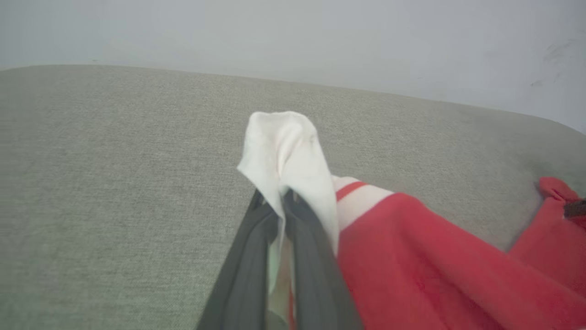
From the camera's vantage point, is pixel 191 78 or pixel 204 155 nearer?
pixel 204 155

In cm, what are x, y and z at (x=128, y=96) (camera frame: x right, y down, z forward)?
(-18.4, -6.7, 24.8)

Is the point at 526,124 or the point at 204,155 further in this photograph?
the point at 526,124

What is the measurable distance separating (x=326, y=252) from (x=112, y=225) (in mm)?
146

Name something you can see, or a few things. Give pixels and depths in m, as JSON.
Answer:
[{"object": "white cloth", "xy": [288, 155], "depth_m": 0.093}, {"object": "pale wall", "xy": [320, 37], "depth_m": 0.468}]

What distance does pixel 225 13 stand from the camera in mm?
425

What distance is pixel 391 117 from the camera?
0.297 m

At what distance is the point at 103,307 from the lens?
10.8cm

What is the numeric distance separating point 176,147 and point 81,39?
1.514ft

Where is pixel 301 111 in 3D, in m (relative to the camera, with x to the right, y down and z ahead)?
(0.012, -0.055, 0.273)

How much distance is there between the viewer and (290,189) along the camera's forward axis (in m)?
0.081

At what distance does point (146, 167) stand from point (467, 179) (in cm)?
29.5

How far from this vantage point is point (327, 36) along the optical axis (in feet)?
1.535

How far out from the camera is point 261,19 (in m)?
0.437

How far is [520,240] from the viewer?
177 millimetres

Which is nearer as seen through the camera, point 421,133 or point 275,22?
point 421,133

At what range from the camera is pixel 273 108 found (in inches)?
10.70

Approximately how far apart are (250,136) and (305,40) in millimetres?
446
